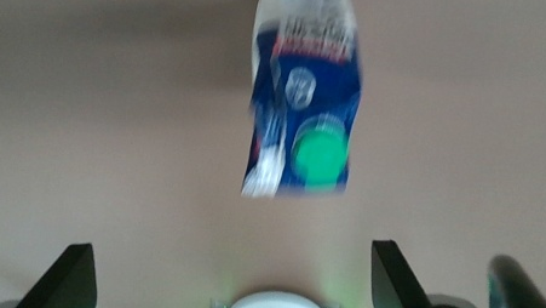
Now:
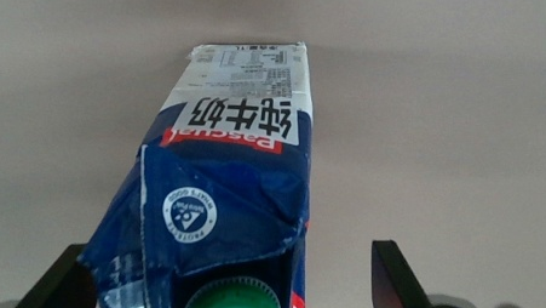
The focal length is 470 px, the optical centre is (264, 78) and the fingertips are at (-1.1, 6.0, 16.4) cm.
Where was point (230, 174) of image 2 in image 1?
[319, 68]
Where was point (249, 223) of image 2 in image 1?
[331, 96]
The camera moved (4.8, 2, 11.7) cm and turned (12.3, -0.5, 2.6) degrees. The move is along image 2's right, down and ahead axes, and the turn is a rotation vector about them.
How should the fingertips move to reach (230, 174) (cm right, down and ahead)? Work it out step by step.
Same point in image 1: (319, 68)
Lens distortion: small
Corrected for the turn = (319, 68) rotated by (-12.3, 0.5, -2.6) degrees = (326, 167)
Disparity in x = 326 - 230 = 96 px
Pixels from centre = 326 - 264 = 62 px
Depth = (focal length * move right - pixels from centre * move ahead) / disparity = (470 * 4.8 - 62 * 11.7) / 96 = (2256 - 725.4) / 96 = 1530.6 / 96 = 15.9 cm
Right of the camera = (x - centre x) * depth / focal length = (230 - 264) * 15.9 / 470 = -1.2 cm
Down from the camera = (y - centre y) * depth / focal length = (174 - 78) * 15.9 / 470 = 3.2 cm
Offset = (right, down, depth) - fingertips = (-1.2, 3.2, 15.9) - (-1.1, 6.0, 16.4) = (-0.1, -2.8, -0.5) cm
Would closing now pinch that exact spot? no
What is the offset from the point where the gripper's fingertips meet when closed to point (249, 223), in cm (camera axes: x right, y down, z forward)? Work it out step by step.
Same point in image 1: (331, 96)
Lens distortion: small
Corrected for the turn = (331, 96) rotated by (-12.3, 0.5, -2.6) degrees = (340, 196)
Disparity in x = 340 - 249 = 91 px
Pixels from centre = 340 - 264 = 76 px
Depth = (focal length * move right - pixels from centre * move ahead) / disparity = (470 * 4.8 - 76 * 11.7) / 91 = (2256 - 889.2) / 91 = 1366.8 / 91 = 15.0 cm
Right of the camera = (x - centre x) * depth / focal length = (249 - 264) * 15.0 / 470 = -0.5 cm
Down from the camera = (y - centre y) * depth / focal length = (223 - 78) * 15.0 / 470 = 4.6 cm
Offset = (right, down, depth) - fingertips = (-0.5, 4.6, 15.0) - (-1.1, 6.0, 16.4) = (0.6, -1.4, -1.4) cm
Would closing now pinch that exact spot? maybe
